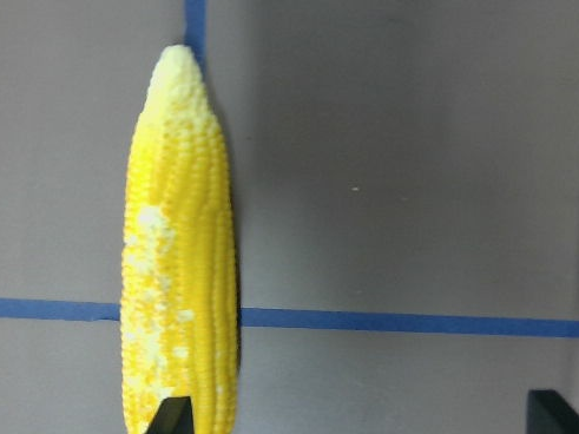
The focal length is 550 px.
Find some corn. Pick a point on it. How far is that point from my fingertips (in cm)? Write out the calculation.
Where the fingertips would meet: pixel (355, 405), depth ≈ 16.0 cm
Corn: pixel (177, 257), depth ≈ 23.1 cm
Forward = object depth − fingertip depth = 23.1 − 16.0 = 7.1 cm
Right of the fingertips ≈ -7.0 cm
Down from the fingertips ≈ -3.7 cm
Straight-line distance = √(forward² + right² + down²) = √(7.1² + (-7.0)² + (-3.7)²) = 10.6 cm
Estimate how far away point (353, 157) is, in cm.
27.8
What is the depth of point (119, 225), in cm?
27.3
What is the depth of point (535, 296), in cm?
29.9
